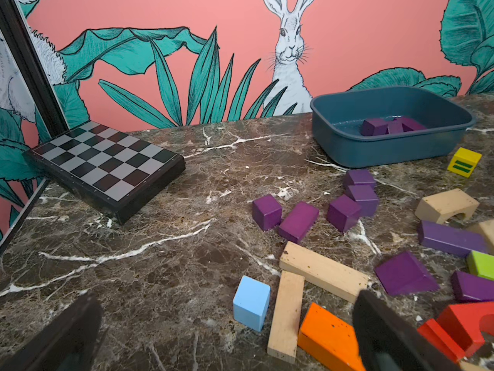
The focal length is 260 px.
If this picture were rotated 90 degrees clockwise, which of the orange block seen at (x=328, y=340) or the purple cube seen at (x=266, y=206) would be further left? The orange block.
Shove the light blue cube seen at (x=253, y=292) away from the orange block seen at (x=328, y=340): does it go right or left in this picture? Left.
The arm nudges the light blue cube seen at (x=253, y=292) directly toward the orange block seen at (x=328, y=340). In which image direction does the light blue cube seen at (x=253, y=292) move, left or right? Right.
If the gripper closed right now aiming at the purple cube seen at (x=266, y=206), on which side of the purple cube seen at (x=266, y=206), from the camera's view, would the gripper close, left or right? Left.
If a perception system reported the purple cube seen at (x=266, y=206)'s side relative to the gripper in the camera view without error, which side would it report, right or left? Right.
Moving straight at a fixed speed, which of the orange block seen at (x=328, y=340) or the purple cube seen at (x=266, y=206) would take the camera fewer seconds to touch? The orange block.
